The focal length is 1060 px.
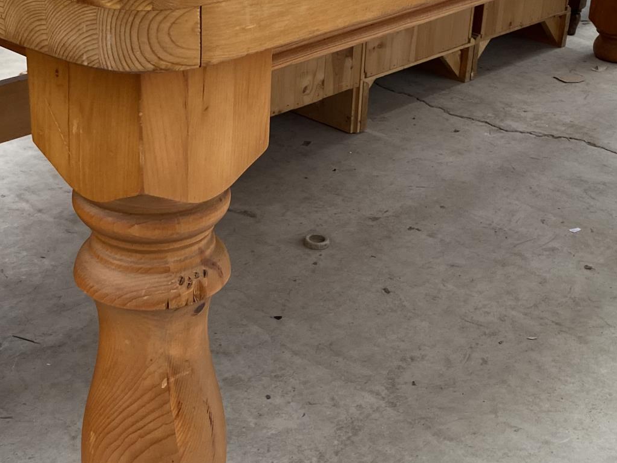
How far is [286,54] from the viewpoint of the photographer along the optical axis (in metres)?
0.85

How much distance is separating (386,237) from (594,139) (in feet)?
2.27

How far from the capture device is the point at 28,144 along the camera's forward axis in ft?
7.42

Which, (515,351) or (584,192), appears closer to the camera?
(515,351)

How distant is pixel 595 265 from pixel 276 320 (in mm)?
579

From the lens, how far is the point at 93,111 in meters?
0.71

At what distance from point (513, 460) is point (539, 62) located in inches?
64.6

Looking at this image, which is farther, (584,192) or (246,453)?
(584,192)

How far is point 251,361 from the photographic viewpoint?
153 cm

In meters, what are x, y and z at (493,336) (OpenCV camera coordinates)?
(0.28, 0.16, 1.61)

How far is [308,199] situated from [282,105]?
200 millimetres

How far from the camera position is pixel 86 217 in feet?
2.59

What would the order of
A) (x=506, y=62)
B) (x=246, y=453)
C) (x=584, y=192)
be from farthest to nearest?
(x=506, y=62), (x=584, y=192), (x=246, y=453)

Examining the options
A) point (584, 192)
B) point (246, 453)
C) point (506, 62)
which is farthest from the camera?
point (506, 62)

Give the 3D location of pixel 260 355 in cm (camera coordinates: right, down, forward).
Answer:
(-7, 18, 154)

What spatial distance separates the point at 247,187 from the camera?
206 centimetres

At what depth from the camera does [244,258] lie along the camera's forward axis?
5.89ft

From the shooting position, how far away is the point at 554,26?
282cm

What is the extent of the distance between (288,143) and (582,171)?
0.62 meters

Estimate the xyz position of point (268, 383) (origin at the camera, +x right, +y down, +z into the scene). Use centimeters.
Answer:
(-5, 21, 148)

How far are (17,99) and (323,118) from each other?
2.56ft

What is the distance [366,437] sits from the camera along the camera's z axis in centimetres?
139

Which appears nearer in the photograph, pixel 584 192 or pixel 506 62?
pixel 584 192
